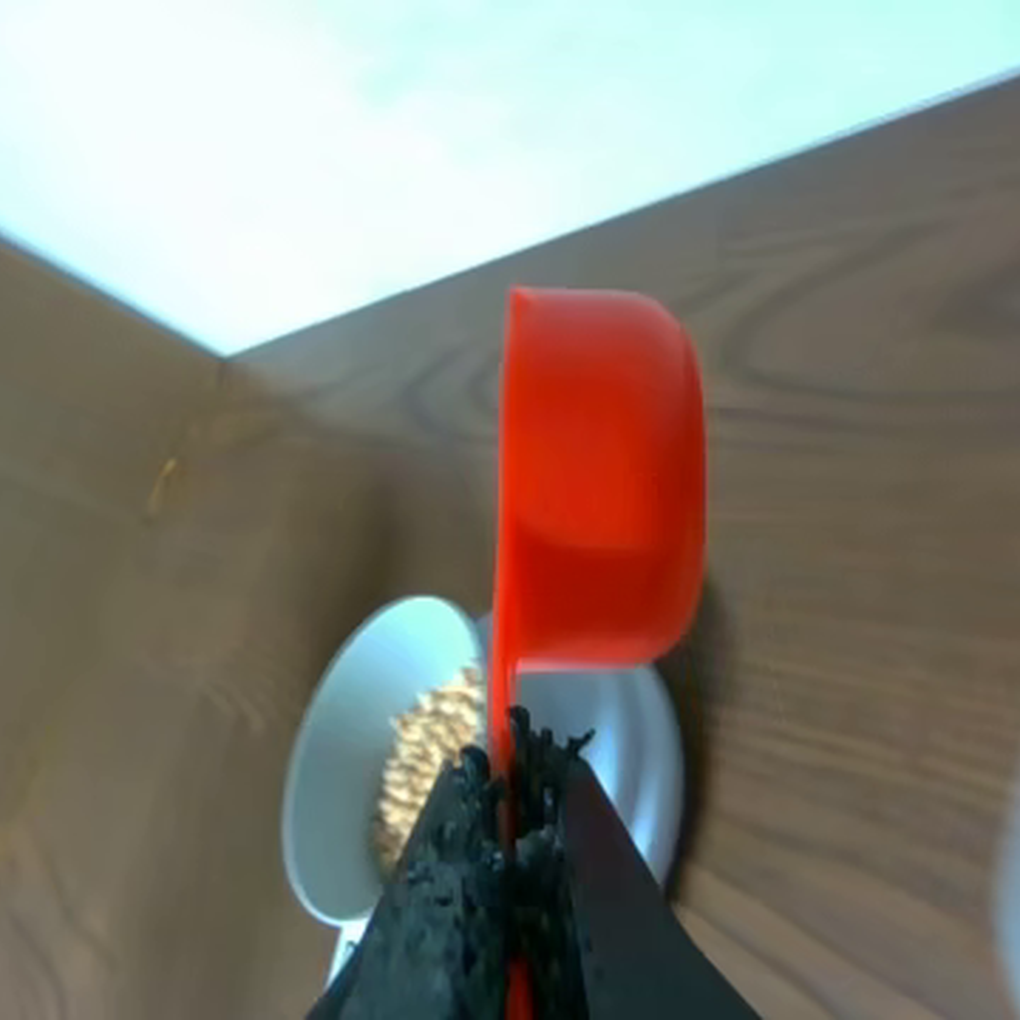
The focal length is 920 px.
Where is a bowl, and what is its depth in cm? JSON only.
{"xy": [415, 647], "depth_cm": 37.9}
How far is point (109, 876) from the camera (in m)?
0.705
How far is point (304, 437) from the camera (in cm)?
78.2
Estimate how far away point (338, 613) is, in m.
0.596
